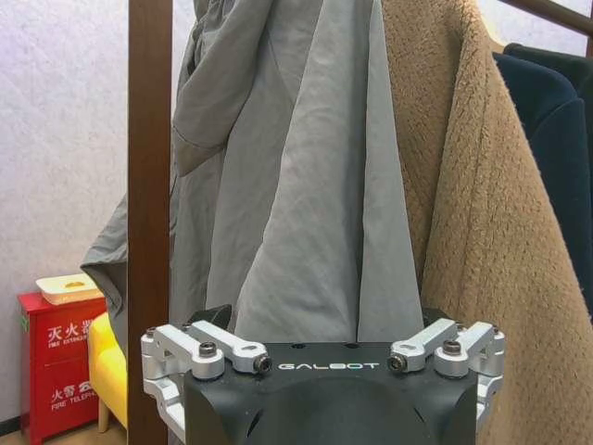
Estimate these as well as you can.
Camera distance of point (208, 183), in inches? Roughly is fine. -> Roughly 12 in.
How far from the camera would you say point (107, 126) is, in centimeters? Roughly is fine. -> Estimated at 168 cm.
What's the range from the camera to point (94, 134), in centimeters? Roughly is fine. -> I'd estimate 164 cm.
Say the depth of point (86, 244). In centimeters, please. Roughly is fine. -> About 166 cm.
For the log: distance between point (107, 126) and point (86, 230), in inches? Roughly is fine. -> Estimated: 19 in.
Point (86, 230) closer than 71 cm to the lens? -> Nope
